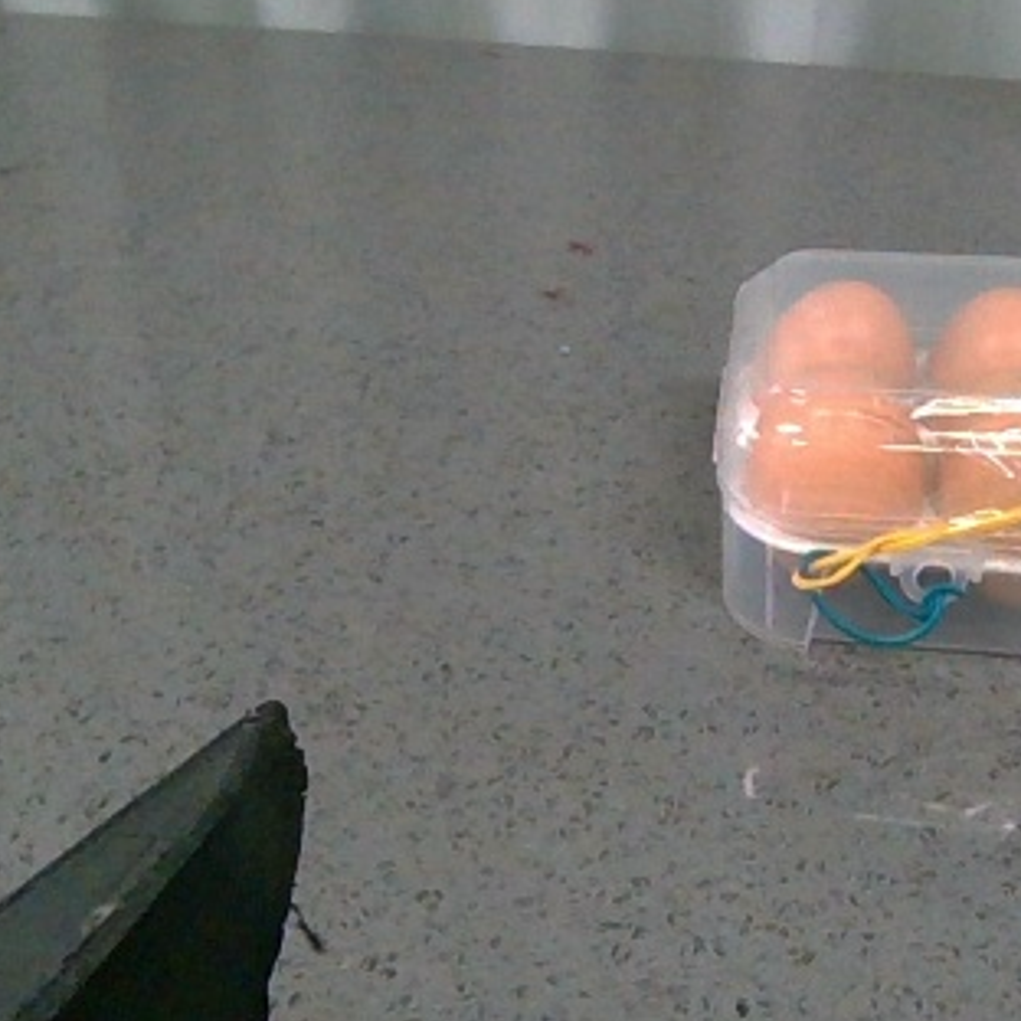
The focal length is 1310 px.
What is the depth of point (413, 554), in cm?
33.9
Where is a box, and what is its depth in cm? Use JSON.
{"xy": [934, 433], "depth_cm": 29.6}
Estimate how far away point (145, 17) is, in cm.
76.7
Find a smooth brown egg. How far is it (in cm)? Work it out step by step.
Pixel: (839, 335)
Endpoints: (770, 335), (911, 335)
Apparent size = 911 − 770 = 141 px
Actual size ≈ 3.6 cm
Depth = focal length × actual size / apparent size = 1310 × 3.6 / 141 = 33.4 cm
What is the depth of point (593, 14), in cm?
75.0
